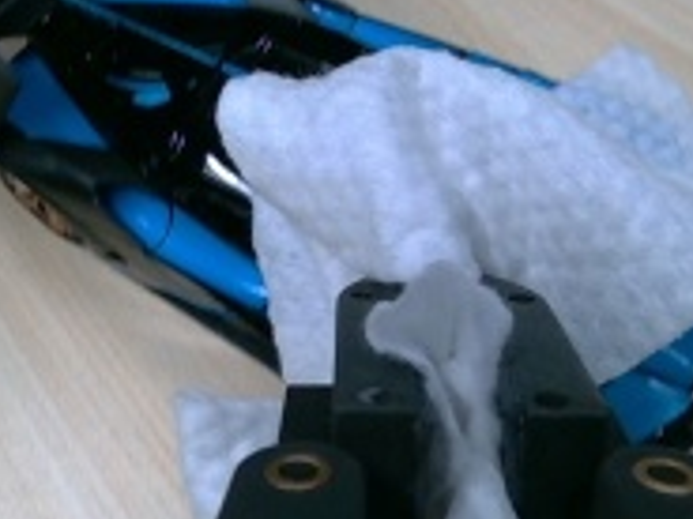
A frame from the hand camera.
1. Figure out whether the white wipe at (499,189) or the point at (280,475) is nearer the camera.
point at (280,475)
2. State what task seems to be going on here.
The gripper seems to be using a cloth to wipe the object beneath it.
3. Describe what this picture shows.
A black gripper pinches a textured white cloth over a shiny blue and black object on a light wood-grain surface.
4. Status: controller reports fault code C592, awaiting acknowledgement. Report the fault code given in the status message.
The fault code is C592.
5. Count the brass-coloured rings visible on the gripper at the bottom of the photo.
Two rings
